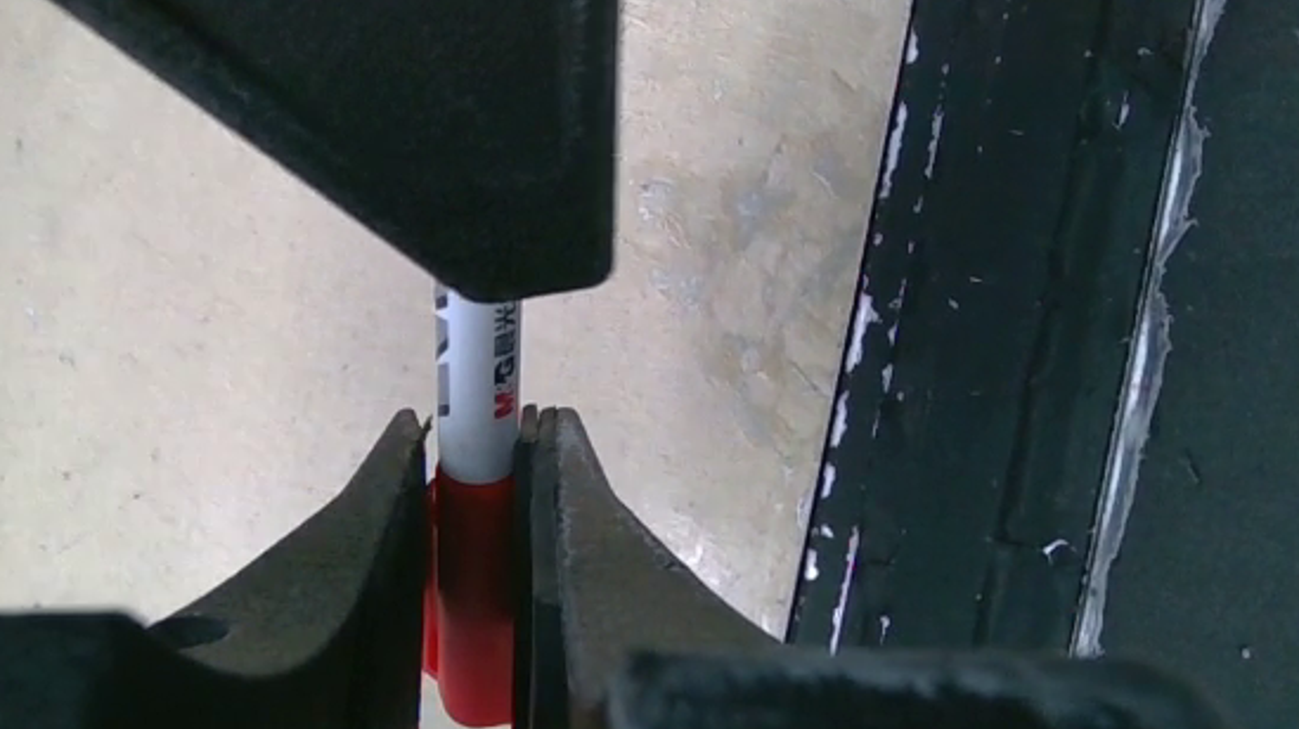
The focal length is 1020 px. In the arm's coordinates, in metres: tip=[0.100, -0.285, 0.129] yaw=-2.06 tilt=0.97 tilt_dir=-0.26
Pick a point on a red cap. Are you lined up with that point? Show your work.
Red cap: pixel (469, 597)
Going straight down, the gripper lands at: (659, 394)
Gap right in the picture ≈ 0.005 m (measured in the arm's xy plane; from this camera angle, the point appears left of the landing spot)
Gap up in the picture ≈ -0.020 m
Picture right, in the arm's axes = (cos(yaw), sin(yaw)) = (cos(-2.06), sin(-2.06)) = (-0.470, -0.883)
Picture up, in the arm's axes = (-sin(yaw), cos(yaw)) = (0.883, -0.470)
Move = gap right · picture right + gap up · picture up = 0.005 · (-0.470, -0.883) + (-0.020) · (0.883, -0.470) = (-0.020, 0.005) m
New position = tip + move = (0.100, -0.285) + (-0.020, 0.005) = (0.080, -0.280) m
Length of the move = √((-0.020)² + 0.005²) = 0.021 m
Lined up (within 0.02 m)? 0.021 ≥ 0.02, so no
